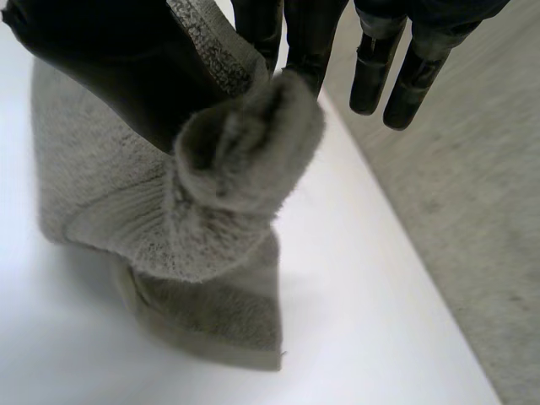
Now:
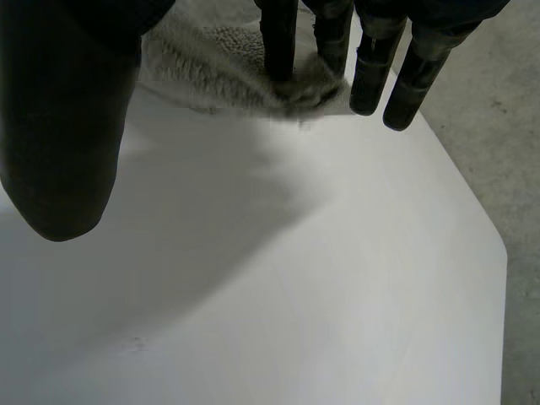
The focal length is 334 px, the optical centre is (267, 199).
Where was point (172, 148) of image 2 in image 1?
[129, 324]
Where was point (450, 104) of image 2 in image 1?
[467, 287]
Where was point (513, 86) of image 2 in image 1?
[532, 285]
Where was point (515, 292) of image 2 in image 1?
out of view
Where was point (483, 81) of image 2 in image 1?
[500, 272]
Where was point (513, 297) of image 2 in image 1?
out of view
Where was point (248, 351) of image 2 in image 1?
out of view
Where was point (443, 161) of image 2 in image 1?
[455, 349]
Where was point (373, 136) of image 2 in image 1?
[358, 318]
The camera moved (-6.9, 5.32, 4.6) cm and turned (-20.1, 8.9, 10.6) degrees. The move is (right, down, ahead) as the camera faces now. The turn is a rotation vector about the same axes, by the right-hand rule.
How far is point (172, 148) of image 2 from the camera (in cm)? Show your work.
Same point in image 1: (129, 324)
Lens distortion: small
With the camera's turn undone = (129, 324) rotated by (20.1, -8.9, -10.6) degrees = (93, 233)
Parallax in y = 233 - 148 = 85 px
Pixels from centre = 233 - 199 = 34 px
Depth = (focal length × move down - pixels from centre × move ahead) / parallax = (334 × 5.32 - 34 × 4.6) / 85 = (1776.88 - 156.4) / 85 = 1620.48 / 85 = 19.1 cm
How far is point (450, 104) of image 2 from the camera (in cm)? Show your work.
Same point in image 1: (467, 287)
Lens distortion: small
With the camera's turn undone = (467, 287) rotated by (20.1, -8.9, -10.6) degrees = (401, 136)
Parallax in x = 401 - 450 = -49 px
Pixels from centre = 401 - 267 = 134 px
Depth = (focal length × move right - pixels from centre × move ahead) / parallax = (334 × (-6.9) - 134 × 4.6) / (-49) = (-2304.6 - 616.4) / (-49) = -2921 / (-49) = 59.6 cm
